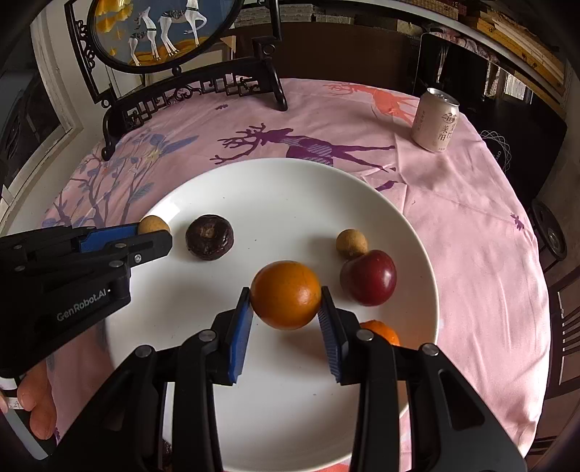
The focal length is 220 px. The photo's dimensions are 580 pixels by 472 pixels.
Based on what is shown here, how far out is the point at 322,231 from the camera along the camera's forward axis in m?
0.191

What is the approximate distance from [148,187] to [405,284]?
1.006 feet

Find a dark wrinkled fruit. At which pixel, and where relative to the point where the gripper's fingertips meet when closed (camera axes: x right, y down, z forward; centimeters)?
(209, 237), offset (-6.3, -3.7, 4.3)

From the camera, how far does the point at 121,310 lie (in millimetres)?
138

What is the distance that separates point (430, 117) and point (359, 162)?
139 mm

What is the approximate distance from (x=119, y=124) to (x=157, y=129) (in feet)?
0.377

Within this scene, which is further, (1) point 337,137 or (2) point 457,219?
(1) point 337,137

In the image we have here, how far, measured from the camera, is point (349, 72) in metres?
0.751

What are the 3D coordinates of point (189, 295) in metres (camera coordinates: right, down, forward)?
(-0.080, 0.047, 0.166)

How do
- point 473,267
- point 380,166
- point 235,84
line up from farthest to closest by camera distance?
point 235,84, point 380,166, point 473,267

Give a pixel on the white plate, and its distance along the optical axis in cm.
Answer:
[398, 236], 16.1 cm

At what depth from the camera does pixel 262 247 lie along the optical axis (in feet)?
0.613

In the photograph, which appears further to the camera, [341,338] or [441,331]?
[441,331]

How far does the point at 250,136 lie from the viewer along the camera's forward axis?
0.951ft

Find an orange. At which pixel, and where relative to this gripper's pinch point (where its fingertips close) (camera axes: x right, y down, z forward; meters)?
(285, 300), offset (-0.002, -0.008, -0.030)

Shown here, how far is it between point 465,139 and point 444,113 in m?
0.143

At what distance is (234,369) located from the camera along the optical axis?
0.065 metres

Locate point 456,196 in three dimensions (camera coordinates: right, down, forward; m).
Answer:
(0.199, -0.048, 0.204)

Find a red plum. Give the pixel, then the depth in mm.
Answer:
[368,278], 133 mm

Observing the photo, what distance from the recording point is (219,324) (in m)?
0.086

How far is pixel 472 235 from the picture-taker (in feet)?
0.596
